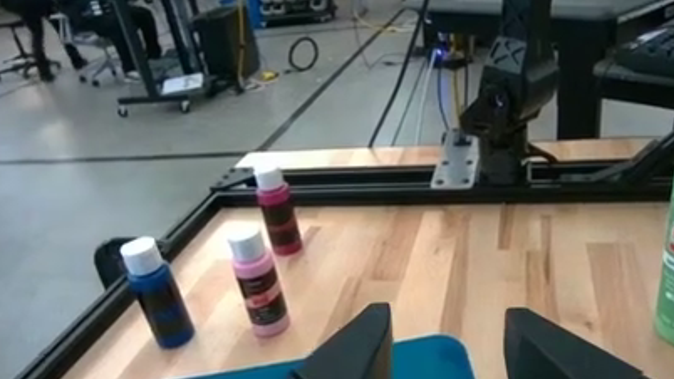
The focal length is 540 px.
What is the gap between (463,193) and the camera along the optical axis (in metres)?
0.621

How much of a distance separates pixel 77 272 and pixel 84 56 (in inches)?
161.20

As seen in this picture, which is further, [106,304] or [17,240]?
[17,240]

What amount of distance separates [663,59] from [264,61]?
459.5cm

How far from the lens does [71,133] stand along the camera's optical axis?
162.82 inches

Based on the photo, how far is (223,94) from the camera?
14.560 ft

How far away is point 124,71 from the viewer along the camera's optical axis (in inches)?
190.50

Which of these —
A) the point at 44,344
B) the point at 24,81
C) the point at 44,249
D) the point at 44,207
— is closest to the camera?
the point at 44,344

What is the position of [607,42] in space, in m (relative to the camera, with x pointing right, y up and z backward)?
(0.417, 0.226, -0.808)

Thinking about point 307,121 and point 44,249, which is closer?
point 44,249

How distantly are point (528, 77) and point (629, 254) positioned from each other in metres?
0.199

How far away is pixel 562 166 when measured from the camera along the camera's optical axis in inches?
24.51

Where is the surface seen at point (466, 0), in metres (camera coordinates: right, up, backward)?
(0.237, 0.340, -0.986)

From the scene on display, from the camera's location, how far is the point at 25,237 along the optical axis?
2794 mm

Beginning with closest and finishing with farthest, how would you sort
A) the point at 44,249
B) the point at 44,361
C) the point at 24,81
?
the point at 44,361, the point at 44,249, the point at 24,81

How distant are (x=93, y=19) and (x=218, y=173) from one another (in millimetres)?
2015

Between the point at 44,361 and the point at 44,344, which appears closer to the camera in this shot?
the point at 44,361

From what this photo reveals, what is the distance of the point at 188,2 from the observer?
169.13 inches

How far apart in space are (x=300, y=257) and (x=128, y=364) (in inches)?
7.72

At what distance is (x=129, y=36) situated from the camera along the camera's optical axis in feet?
13.395

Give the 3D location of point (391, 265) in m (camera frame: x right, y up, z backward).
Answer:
(0.056, -0.078, -0.545)

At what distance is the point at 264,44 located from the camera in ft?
18.328

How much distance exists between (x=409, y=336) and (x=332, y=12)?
18.290ft
